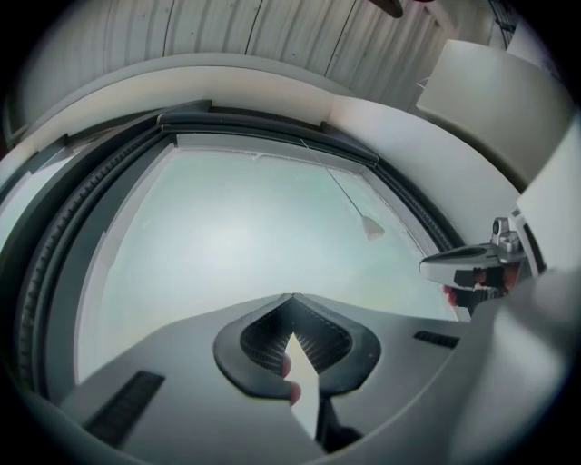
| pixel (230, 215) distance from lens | 222 mm |
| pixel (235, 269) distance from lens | 168 mm |
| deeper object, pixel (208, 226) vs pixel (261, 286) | pixel (208, 226) |
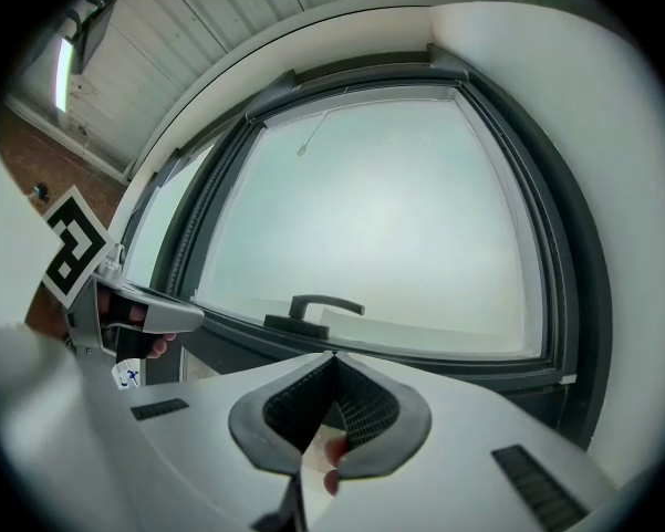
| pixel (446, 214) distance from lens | 263 mm |
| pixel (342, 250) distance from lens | 304 mm |
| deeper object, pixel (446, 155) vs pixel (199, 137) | pixel (199, 137) |
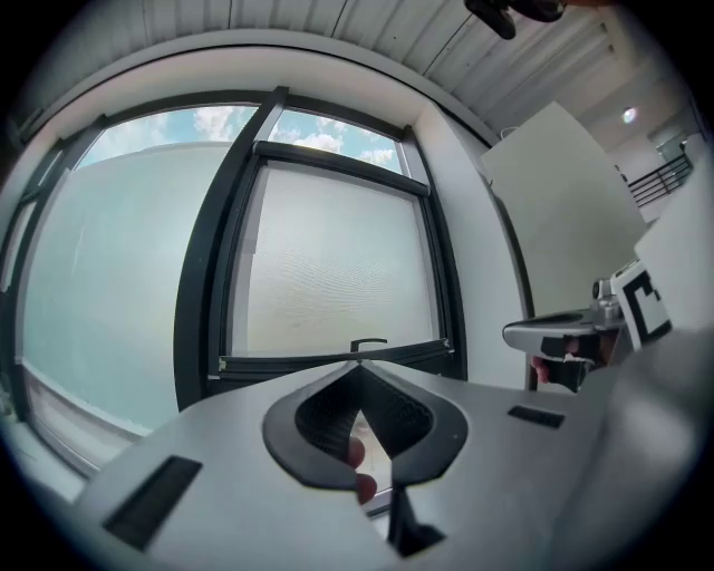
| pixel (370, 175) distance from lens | 664 mm |
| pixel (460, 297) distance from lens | 657 mm |
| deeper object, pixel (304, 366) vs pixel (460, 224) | pixel (460, 224) |
